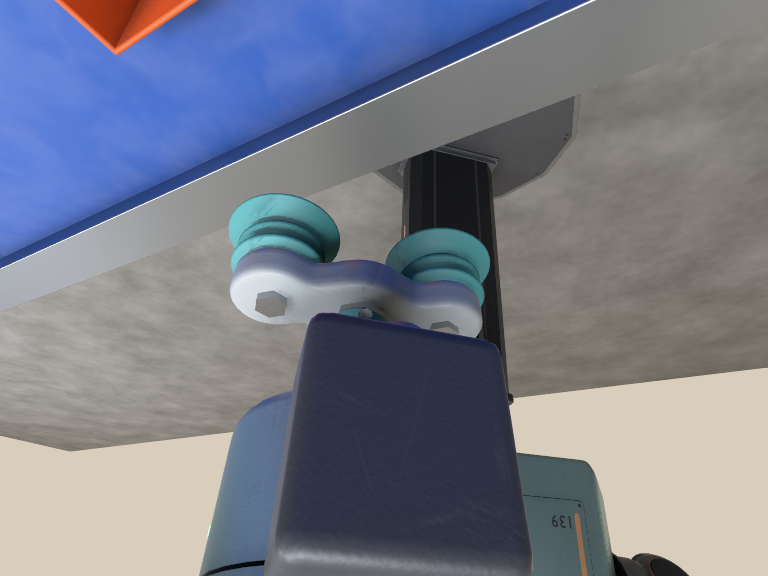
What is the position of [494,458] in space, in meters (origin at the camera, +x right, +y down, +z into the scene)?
(0.015, 0.023, 0.068)

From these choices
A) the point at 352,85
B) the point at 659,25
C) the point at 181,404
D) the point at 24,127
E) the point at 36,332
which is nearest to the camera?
the point at 659,25

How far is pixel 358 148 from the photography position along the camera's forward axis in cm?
43.7

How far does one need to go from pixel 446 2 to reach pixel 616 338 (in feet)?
9.270

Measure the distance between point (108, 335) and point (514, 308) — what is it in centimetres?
245.9

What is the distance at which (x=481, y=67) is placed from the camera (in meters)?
0.363

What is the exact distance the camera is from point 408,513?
0.197 feet

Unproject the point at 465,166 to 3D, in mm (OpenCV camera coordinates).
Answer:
(212, -315, 1302)

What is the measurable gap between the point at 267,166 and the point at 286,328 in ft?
8.278

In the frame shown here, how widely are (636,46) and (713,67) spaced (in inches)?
51.89

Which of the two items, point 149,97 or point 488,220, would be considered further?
point 488,220

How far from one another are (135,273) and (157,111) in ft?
7.424

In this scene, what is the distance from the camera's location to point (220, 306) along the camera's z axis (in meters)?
2.717

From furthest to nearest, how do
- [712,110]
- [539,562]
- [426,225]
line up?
[712,110]
[426,225]
[539,562]

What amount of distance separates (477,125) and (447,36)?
7.3 cm

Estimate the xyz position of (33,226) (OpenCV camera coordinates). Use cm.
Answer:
(-41.6, -7.3, 59.6)

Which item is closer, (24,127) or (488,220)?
(24,127)

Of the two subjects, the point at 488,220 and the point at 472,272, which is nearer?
the point at 472,272

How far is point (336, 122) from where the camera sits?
41.3cm

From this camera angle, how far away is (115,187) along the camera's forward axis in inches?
20.77

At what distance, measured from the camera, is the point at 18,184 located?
0.531 metres

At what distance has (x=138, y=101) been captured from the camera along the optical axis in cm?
42.9

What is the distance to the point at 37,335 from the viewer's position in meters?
3.184
